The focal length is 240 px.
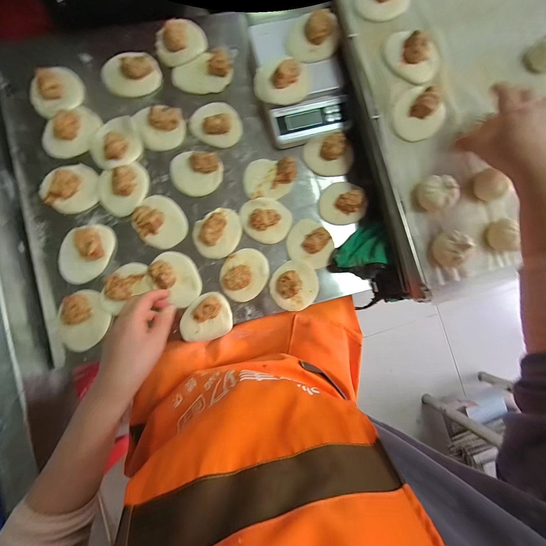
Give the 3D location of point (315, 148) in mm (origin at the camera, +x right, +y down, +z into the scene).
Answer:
(83, -243, 471)

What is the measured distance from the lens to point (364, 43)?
406 mm

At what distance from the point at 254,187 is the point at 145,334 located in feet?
1.006

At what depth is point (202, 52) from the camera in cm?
46.4

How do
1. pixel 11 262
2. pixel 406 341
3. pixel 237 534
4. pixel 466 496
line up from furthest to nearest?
pixel 406 341 → pixel 11 262 → pixel 466 496 → pixel 237 534

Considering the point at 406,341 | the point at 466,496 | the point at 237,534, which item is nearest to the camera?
the point at 237,534

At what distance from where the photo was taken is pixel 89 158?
435mm

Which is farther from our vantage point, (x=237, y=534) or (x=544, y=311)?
(x=544, y=311)

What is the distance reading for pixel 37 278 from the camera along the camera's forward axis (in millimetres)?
419

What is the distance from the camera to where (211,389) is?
333 millimetres

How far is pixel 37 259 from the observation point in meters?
0.426

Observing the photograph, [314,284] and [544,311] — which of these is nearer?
[544,311]

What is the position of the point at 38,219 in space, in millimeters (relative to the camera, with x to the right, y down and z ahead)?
(-421, -97, 436)

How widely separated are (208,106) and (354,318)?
519 mm

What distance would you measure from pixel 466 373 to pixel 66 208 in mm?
1707

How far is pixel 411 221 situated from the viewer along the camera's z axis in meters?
0.398

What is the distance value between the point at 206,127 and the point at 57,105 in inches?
10.23

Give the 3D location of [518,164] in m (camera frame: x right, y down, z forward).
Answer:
(0.306, -0.135, 0.302)

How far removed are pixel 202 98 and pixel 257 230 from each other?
0.928 feet

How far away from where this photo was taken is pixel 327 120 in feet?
1.527

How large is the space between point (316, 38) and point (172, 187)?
373 mm

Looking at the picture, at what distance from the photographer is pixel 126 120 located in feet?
1.447

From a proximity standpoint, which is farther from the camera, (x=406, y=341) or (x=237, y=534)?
(x=406, y=341)
